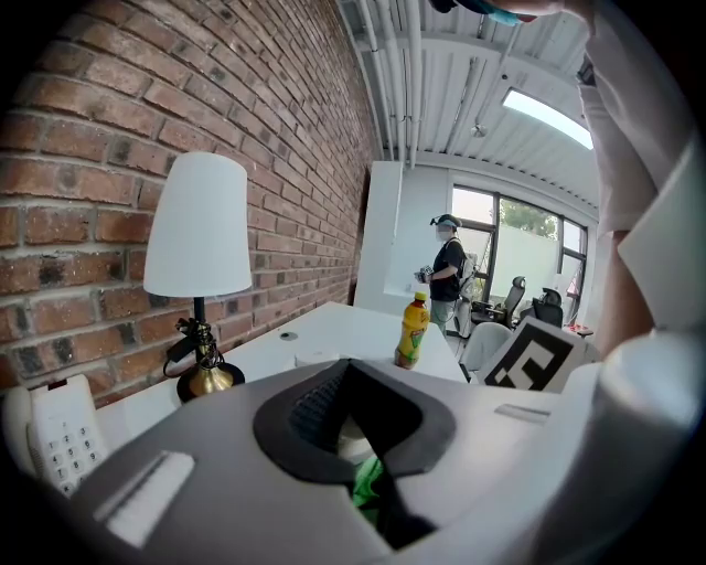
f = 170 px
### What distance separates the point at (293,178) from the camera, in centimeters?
51.4 centimeters

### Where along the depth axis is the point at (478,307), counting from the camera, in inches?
94.7 inches

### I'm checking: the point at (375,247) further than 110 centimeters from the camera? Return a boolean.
True

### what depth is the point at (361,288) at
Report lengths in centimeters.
147.4 centimeters

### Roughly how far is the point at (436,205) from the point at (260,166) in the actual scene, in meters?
2.846 meters

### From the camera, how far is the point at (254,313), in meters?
0.456 meters

